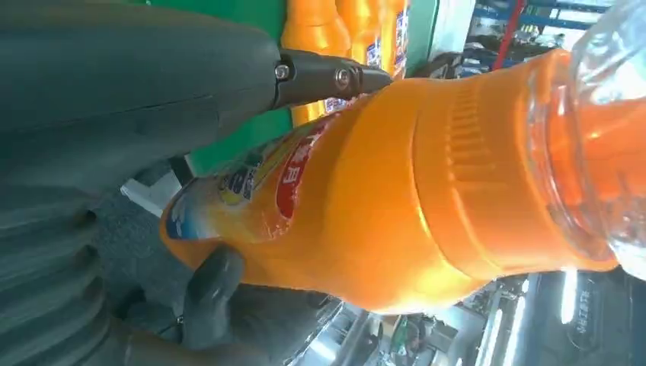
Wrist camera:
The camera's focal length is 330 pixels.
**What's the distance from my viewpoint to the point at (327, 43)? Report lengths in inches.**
About 13.4 in

